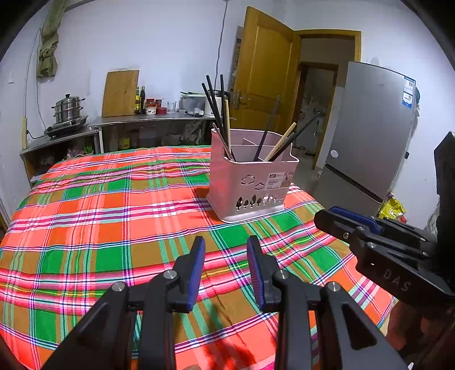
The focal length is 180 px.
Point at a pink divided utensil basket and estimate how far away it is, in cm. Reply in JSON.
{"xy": [245, 190], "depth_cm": 27.8}
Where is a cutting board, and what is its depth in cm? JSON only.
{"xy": [119, 99], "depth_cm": 115.3}
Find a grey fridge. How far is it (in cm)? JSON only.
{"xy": [368, 147], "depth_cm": 73.1}
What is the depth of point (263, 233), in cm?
28.3
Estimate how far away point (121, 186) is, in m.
0.328
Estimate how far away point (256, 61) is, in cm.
127.6
